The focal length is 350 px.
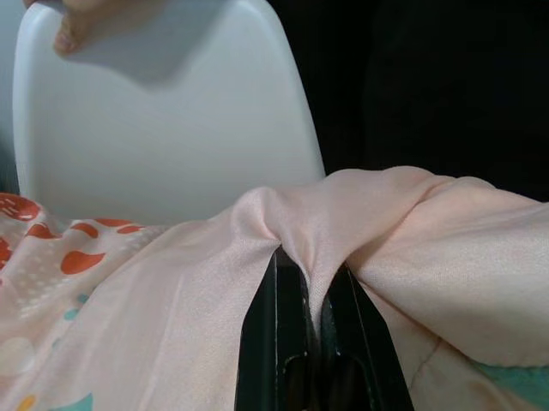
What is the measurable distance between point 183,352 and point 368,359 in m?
0.061

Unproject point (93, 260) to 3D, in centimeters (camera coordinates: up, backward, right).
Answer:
(-3.4, -19.6, -10.2)

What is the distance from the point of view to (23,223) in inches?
8.14

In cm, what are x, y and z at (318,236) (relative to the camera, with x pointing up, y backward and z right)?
(-1.0, -9.5, 1.2)

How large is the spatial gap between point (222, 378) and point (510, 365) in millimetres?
75

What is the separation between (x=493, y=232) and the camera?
9.6 centimetres

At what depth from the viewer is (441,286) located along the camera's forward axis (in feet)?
0.297

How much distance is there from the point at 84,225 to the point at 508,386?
0.730 feet

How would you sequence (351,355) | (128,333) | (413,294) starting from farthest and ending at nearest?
(128,333) > (413,294) > (351,355)

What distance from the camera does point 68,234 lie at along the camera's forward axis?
207 mm

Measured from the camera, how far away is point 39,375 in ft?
0.426

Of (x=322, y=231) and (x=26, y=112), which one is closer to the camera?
(x=322, y=231)

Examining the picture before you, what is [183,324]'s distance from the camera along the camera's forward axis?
11.2 cm

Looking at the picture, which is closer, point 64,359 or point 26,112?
point 64,359

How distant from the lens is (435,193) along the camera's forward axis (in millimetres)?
117

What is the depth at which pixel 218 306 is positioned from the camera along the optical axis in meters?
0.108

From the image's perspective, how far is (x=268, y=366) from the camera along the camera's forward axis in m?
0.065

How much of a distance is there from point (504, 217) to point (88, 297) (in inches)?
7.05

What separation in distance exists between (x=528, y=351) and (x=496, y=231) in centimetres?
3.0

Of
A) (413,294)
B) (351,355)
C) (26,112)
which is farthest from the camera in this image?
(26,112)

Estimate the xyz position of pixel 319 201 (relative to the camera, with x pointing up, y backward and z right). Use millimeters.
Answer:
(0, -114, 15)

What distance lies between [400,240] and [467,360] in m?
0.037

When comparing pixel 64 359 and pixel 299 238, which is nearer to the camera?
pixel 299 238
